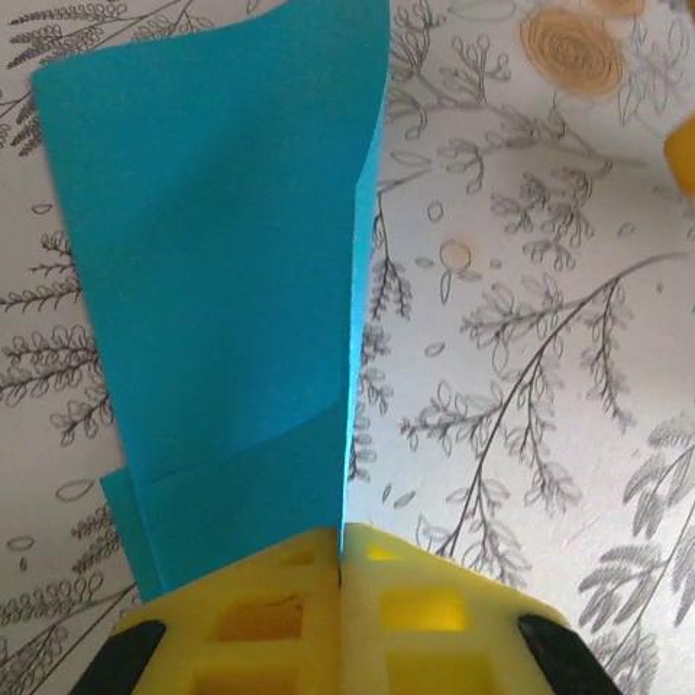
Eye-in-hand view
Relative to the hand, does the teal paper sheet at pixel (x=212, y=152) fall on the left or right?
Left
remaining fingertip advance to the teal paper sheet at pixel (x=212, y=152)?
81 mm
